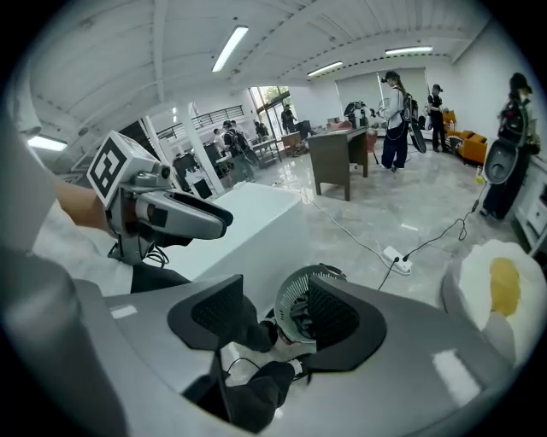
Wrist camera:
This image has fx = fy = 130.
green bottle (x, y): Not visible
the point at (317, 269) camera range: 59.6 cm
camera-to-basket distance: 59.6 cm
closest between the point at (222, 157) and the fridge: No fridge in this image
